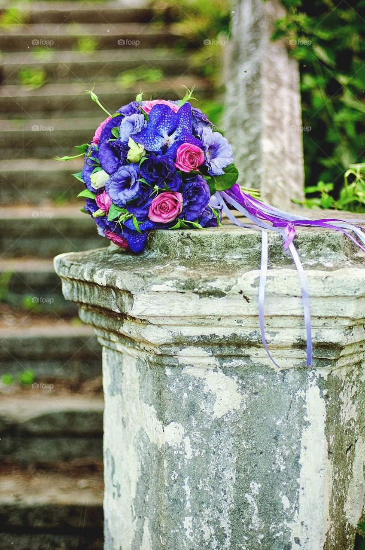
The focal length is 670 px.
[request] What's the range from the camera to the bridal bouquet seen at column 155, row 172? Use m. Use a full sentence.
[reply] The camera sees the bridal bouquet seen at column 155, row 172 at a depth of 0.962 meters.
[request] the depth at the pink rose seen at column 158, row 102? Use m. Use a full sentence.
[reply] Measured from the camera, the pink rose seen at column 158, row 102 is 0.988 meters away.
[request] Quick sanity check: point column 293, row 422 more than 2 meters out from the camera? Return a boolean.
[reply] False
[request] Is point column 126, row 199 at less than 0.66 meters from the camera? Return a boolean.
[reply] False
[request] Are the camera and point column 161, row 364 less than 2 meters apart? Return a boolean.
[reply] True
